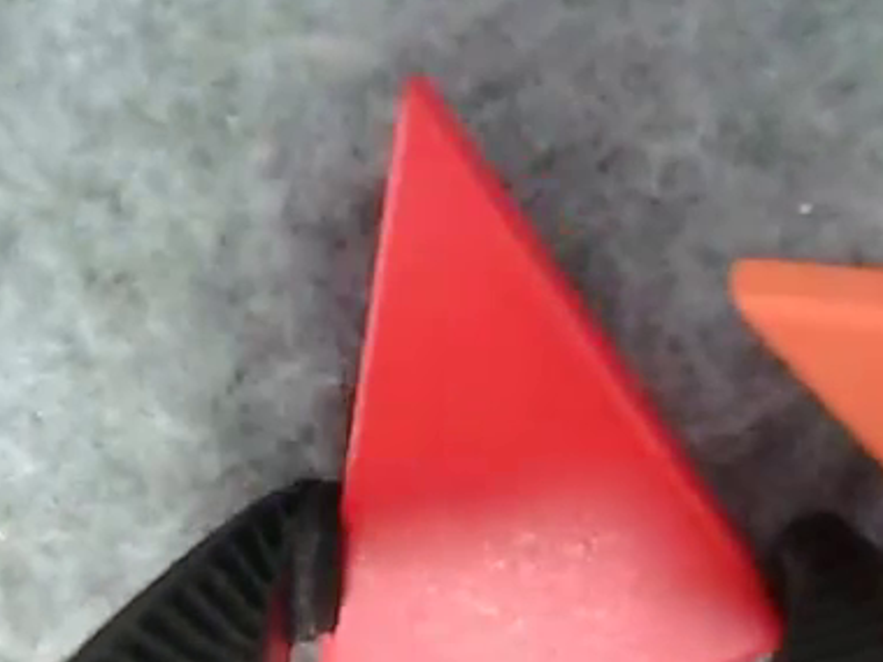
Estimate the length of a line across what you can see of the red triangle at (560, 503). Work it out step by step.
Actual size ≈ 4.2 cm
Opposite edges: (346, 472), (728, 528)
Apparent size = √((728 - 346)² + (528 - 472)²) = 386 px
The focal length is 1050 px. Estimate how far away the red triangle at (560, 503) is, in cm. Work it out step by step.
Depth = focal length · actual size / apparent size = 1050 · 4.2 / 386 = 11.4 cm
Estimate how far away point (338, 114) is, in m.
0.121
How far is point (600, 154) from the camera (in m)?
0.117
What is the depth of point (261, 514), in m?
0.117
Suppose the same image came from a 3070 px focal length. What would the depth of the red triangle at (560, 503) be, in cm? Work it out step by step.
Depth = focal length · actual size / apparent size = 3070 · 4.2 / 386 = 33.4 cm
